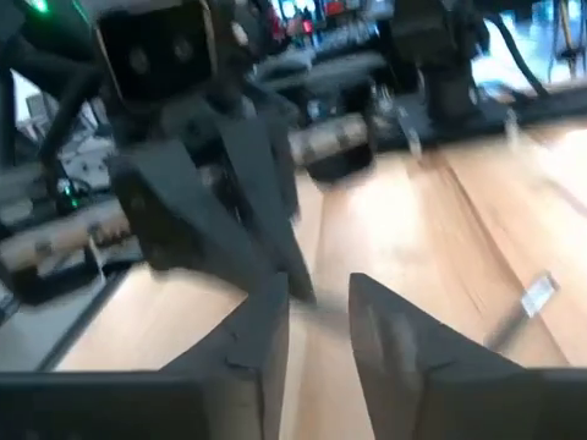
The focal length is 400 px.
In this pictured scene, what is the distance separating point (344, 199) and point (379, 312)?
342mm

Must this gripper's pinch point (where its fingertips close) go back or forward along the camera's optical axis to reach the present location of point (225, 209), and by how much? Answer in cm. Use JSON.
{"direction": "forward", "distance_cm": 3.0}

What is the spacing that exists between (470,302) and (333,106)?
0.151 meters

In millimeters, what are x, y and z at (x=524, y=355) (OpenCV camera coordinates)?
(121, 71, 208)

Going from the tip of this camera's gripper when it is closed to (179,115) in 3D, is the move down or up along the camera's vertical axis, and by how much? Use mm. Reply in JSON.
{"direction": "up", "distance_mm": 63}

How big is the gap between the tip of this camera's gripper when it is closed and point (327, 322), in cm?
16.4

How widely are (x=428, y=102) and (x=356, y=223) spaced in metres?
0.216

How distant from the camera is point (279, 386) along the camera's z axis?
81 mm

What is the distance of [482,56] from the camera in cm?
44.0

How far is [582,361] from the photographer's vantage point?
0.648 feet

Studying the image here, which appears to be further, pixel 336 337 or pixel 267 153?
pixel 336 337

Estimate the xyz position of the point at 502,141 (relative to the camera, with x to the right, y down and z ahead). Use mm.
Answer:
(235, -89, 449)

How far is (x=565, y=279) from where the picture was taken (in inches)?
9.73

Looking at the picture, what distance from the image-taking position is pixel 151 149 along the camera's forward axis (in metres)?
0.148

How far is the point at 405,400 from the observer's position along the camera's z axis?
71 mm

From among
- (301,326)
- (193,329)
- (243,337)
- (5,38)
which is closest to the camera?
(243,337)

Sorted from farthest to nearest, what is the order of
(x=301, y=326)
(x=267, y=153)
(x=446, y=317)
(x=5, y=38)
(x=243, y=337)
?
(x=301, y=326)
(x=446, y=317)
(x=5, y=38)
(x=267, y=153)
(x=243, y=337)

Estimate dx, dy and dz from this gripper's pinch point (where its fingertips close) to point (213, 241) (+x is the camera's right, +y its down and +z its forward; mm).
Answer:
(-34, -12, 20)

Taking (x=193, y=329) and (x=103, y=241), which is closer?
(x=103, y=241)

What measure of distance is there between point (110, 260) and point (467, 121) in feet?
1.419

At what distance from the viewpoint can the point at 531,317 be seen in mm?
228

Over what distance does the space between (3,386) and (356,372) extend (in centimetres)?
21.3

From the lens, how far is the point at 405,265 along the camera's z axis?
298 millimetres

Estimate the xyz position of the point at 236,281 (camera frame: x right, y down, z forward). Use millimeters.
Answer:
(-19, 20, 129)

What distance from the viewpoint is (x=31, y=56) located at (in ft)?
0.603

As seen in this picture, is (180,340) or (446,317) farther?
(180,340)

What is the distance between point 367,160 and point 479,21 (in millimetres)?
324
